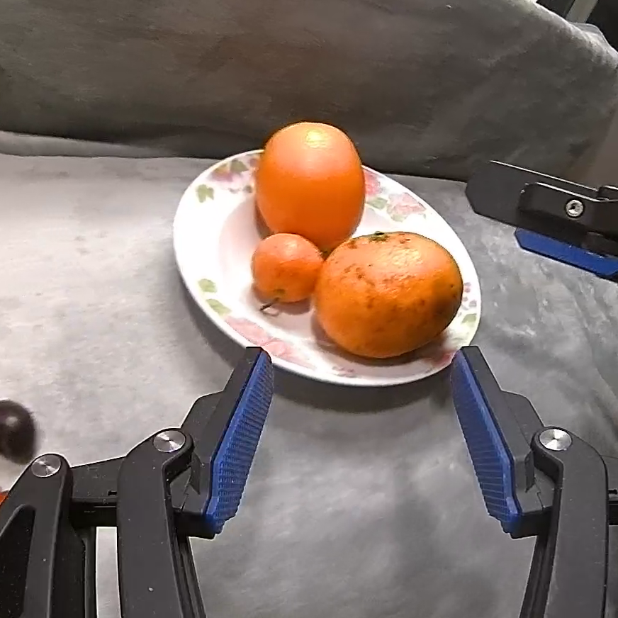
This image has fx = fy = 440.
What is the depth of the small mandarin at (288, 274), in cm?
22.6
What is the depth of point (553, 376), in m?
0.265
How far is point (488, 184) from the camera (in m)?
0.138
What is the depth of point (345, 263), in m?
0.197
